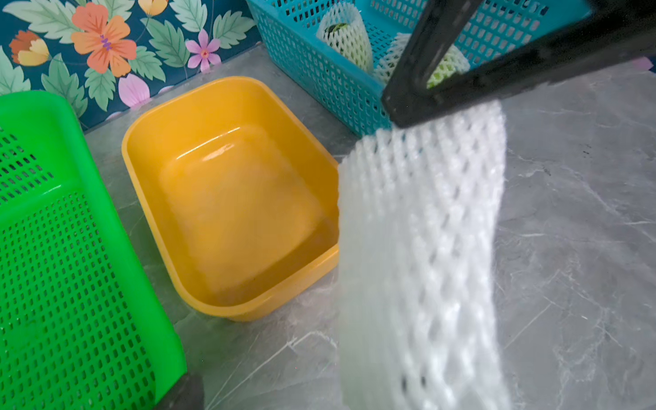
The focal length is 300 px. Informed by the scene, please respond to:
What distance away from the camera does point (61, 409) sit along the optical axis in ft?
0.704

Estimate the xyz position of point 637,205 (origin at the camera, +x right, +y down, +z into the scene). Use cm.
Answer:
(31.7, 0.1, 33.5)

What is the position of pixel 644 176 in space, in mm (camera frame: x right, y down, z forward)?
(343, -28, 355)

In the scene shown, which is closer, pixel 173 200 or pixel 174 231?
pixel 174 231

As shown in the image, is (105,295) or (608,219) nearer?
(105,295)

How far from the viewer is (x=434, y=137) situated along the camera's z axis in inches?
4.09

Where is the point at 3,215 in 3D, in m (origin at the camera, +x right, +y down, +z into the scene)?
(-0.369, 0.010, 0.309)

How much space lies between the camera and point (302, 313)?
0.860 ft

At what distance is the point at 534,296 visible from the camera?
0.908 ft

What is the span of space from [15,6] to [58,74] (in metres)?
0.073

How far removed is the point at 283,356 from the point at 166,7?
447 mm

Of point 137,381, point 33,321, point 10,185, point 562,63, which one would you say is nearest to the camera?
point 562,63

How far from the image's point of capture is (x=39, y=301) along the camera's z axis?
25.9cm

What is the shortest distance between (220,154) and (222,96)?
0.211 feet

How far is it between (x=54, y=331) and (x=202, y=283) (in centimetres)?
13.5

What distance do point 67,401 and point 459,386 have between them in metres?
0.301

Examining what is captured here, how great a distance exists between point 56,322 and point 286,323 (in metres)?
0.212

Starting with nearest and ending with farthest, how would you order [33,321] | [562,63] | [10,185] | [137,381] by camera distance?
[562,63], [137,381], [33,321], [10,185]

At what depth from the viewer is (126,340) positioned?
24.2cm

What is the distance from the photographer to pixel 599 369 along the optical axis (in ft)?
0.809

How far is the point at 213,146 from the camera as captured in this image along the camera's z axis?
0.367 meters

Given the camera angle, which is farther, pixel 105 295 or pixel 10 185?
pixel 10 185

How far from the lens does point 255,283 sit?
0.900 feet
